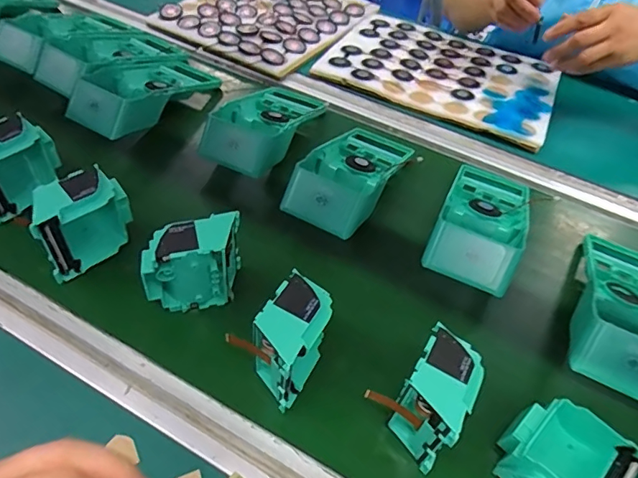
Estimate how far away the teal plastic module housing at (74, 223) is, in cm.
41.2
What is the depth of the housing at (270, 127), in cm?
56.0
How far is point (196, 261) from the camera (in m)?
0.377
